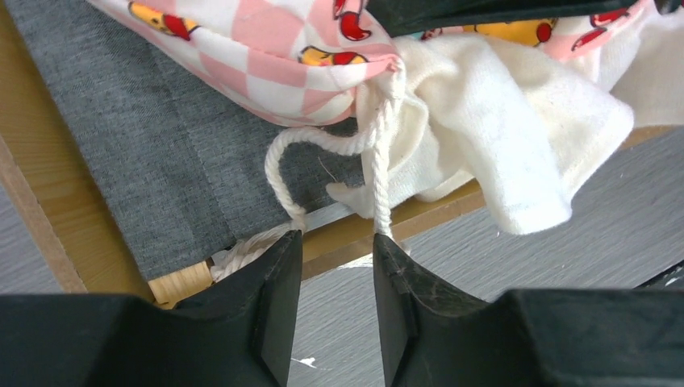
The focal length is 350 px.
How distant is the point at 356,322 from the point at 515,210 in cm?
20.4

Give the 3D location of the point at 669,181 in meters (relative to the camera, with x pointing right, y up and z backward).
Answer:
(0.291, 0.013, -0.307)

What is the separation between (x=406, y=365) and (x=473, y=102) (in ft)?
0.278

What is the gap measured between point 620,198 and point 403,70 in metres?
0.301

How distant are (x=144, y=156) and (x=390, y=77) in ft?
0.424

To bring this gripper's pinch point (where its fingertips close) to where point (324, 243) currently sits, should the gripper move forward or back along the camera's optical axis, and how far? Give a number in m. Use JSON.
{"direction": "forward", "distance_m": 0.036}

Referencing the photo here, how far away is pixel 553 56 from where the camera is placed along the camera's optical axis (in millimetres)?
142

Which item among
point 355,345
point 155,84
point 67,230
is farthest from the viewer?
point 355,345

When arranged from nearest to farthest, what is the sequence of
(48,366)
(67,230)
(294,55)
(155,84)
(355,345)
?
(48,366), (294,55), (67,230), (155,84), (355,345)

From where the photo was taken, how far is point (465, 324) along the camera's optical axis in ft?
0.147

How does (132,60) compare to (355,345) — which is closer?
(132,60)

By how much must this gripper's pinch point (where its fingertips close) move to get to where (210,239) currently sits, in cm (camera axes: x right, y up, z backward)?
(-6.7, -0.6, -3.6)

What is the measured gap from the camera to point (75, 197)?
0.530ft

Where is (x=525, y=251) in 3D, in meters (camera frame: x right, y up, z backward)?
(0.159, -0.048, -0.299)

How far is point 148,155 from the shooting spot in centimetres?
17.1

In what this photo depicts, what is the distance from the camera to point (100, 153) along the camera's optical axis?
0.167 m

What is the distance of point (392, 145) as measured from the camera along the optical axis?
0.435 ft

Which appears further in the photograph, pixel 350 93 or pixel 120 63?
pixel 120 63

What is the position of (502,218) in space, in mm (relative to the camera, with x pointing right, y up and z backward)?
(55, -8, -119)

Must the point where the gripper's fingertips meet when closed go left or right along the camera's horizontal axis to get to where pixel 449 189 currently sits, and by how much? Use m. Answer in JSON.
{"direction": "right", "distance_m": 0.055}

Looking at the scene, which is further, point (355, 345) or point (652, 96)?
point (355, 345)

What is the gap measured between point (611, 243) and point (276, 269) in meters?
0.338

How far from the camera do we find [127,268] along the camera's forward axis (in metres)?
0.177

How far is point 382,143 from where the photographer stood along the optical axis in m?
0.127

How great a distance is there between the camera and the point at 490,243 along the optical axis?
29.4cm

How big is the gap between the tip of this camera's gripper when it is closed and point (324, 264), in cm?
3.1

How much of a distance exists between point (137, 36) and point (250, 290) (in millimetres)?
153
